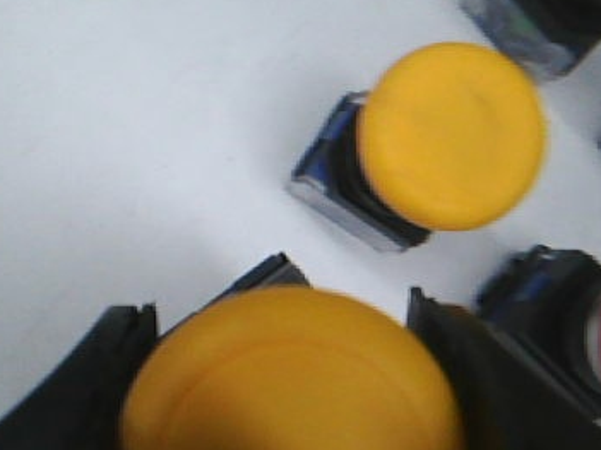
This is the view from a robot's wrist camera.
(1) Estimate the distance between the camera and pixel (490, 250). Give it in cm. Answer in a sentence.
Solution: It's roughly 24.1 cm from the lens.
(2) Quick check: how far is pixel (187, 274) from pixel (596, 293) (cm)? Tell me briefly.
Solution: Somewhere around 10.2 cm.
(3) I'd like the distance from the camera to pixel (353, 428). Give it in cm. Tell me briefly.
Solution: 9.4 cm from the camera.
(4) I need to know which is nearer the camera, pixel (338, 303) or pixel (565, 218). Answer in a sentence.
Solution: Pixel (338, 303) is the nearer one.
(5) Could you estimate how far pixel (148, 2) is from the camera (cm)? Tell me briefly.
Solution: 22.7 cm or so.
